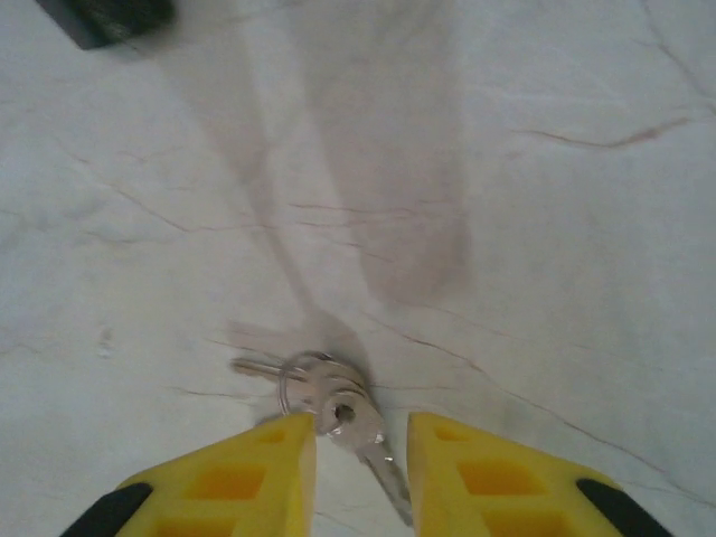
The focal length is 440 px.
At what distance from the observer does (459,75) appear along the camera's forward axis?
9.2 cm

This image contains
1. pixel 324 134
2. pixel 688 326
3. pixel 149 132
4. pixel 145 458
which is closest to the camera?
pixel 688 326

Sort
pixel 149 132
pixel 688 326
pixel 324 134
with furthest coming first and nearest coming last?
pixel 149 132 → pixel 324 134 → pixel 688 326

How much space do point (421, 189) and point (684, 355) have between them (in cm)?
6.1

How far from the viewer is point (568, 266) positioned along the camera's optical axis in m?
0.089

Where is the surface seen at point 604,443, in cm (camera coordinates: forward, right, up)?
(9.1, 5.2, -3.6)

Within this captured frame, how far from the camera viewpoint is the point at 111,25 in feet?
0.362

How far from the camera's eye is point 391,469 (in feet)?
0.364

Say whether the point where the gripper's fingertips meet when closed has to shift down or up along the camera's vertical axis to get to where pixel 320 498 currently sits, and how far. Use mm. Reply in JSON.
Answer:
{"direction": "down", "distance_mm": 28}

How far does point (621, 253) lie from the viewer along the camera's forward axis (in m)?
0.085

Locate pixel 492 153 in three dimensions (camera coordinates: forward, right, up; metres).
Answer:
(0.091, 0.029, 0.024)

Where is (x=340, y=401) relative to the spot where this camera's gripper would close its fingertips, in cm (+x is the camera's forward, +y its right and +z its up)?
(1.5, -0.4, 0.3)

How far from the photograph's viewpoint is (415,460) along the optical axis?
81mm

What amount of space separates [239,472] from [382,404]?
4.6cm

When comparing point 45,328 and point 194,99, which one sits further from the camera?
point 45,328

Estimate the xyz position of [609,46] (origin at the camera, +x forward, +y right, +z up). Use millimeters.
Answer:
(81, 48, 42)

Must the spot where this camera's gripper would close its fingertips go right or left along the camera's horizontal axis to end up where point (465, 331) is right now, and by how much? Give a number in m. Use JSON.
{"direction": "right", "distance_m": 0.024}

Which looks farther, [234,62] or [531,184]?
[234,62]

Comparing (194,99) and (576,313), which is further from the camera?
(194,99)

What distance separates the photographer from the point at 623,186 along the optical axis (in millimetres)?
83

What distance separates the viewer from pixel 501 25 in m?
0.087

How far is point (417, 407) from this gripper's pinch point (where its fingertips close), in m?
0.019

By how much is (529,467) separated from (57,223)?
0.156m

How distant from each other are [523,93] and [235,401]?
10.8cm

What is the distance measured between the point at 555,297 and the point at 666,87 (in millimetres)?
43

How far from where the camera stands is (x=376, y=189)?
0.335ft

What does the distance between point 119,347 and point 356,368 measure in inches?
3.32
